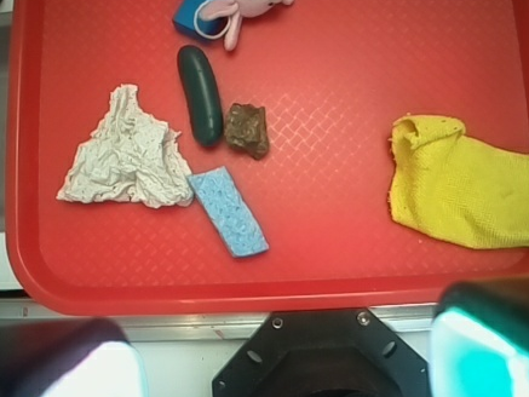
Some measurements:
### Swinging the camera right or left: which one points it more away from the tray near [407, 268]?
left

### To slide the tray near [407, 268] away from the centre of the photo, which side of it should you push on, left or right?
left

